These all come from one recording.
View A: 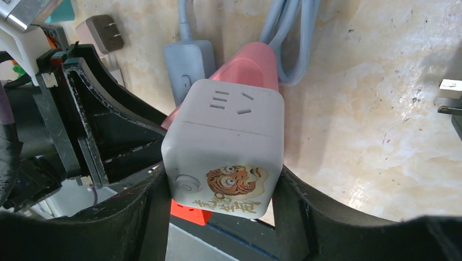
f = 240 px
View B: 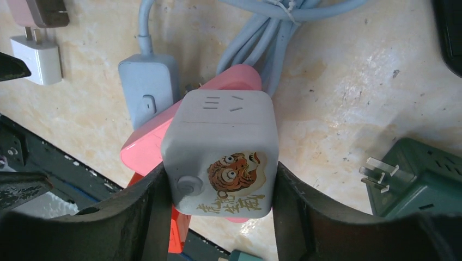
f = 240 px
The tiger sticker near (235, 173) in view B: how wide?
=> Approximately 2.6 centimetres.
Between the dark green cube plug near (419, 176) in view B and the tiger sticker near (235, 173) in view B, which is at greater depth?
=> It's the dark green cube plug.
